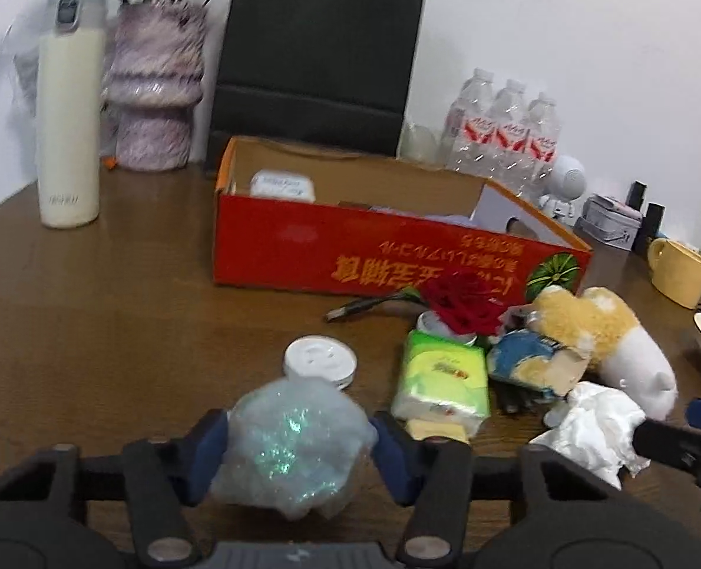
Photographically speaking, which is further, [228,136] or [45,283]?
[228,136]

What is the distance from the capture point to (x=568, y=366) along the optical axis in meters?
0.245

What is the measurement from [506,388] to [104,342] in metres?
0.246

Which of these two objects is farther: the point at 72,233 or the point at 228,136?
the point at 228,136

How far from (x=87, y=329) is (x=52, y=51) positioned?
246 millimetres

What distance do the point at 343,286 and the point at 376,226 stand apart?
5.3 centimetres

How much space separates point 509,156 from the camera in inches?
26.14

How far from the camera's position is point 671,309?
51.3 centimetres

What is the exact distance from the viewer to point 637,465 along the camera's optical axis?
0.202 meters

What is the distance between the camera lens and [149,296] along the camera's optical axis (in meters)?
0.281

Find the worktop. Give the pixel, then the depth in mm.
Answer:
(26,330), 217 mm

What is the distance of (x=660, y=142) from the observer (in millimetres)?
726

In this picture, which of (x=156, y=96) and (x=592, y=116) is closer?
(x=156, y=96)

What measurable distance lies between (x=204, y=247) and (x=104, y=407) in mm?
200

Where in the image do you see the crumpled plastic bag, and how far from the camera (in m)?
[294, 448], 0.128 m

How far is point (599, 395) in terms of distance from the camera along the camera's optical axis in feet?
0.736

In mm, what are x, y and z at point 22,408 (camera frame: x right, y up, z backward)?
(-162, -60, -168)

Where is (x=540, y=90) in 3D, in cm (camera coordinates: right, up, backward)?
(33.6, 33.7, -66.2)

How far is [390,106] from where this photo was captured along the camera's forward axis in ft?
1.784
